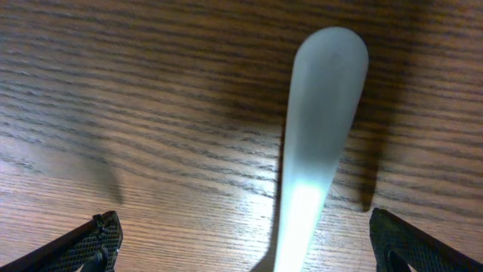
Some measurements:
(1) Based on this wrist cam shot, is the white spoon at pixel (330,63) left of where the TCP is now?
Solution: nope
